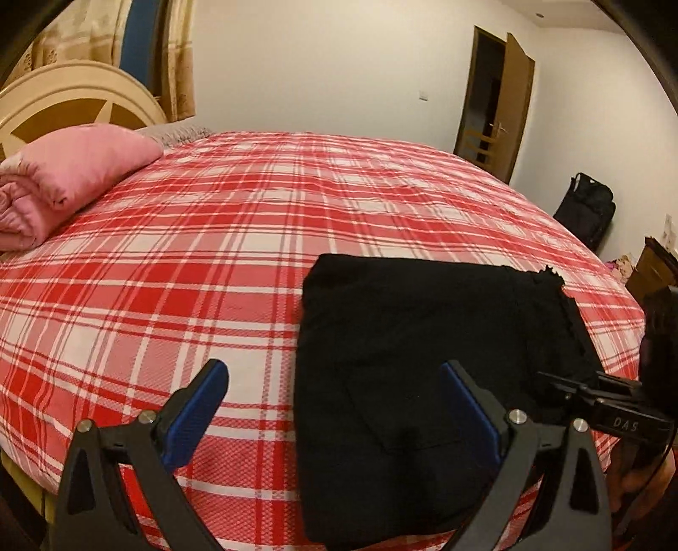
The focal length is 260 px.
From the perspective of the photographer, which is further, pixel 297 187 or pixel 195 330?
pixel 297 187

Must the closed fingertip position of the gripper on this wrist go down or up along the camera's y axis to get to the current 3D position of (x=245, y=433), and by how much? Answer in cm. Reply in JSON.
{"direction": "down", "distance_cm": 6.0}

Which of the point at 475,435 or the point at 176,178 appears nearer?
the point at 475,435

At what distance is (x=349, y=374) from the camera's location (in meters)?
0.16

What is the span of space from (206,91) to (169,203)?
5.438 ft

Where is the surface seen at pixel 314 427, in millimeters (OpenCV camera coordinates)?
(-10, 79, 134)

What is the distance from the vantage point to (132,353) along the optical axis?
0.16 meters

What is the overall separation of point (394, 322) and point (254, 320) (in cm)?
11.3

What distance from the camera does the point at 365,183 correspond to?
55.7 centimetres

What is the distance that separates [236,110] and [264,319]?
193.1 cm

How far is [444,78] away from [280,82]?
1547 mm

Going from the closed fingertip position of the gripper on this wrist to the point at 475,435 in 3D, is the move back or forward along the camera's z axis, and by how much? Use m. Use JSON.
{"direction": "back", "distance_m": 0.059}

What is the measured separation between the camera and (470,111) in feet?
6.31

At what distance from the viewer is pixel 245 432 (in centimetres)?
14.7

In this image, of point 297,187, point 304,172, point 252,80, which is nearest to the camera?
point 297,187

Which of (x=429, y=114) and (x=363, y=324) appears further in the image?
(x=429, y=114)

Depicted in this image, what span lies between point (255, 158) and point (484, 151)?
2.34m

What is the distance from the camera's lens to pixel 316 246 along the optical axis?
308 millimetres

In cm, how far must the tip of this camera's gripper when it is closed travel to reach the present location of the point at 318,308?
7.0

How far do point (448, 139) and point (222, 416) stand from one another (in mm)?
2826

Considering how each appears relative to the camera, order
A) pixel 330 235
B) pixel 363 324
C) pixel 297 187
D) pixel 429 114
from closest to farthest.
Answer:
pixel 363 324, pixel 330 235, pixel 297 187, pixel 429 114

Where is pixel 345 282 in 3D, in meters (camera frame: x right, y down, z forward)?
(0.011, -0.006, 0.213)

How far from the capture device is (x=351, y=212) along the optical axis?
1.350 feet

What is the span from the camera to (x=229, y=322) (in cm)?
20.4

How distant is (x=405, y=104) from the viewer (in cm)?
183.8

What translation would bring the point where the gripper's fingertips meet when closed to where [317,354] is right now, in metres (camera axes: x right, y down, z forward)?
(-0.010, 0.009, 0.040)

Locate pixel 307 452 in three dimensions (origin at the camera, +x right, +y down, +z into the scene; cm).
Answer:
(-1.3, 8.9, 12.2)
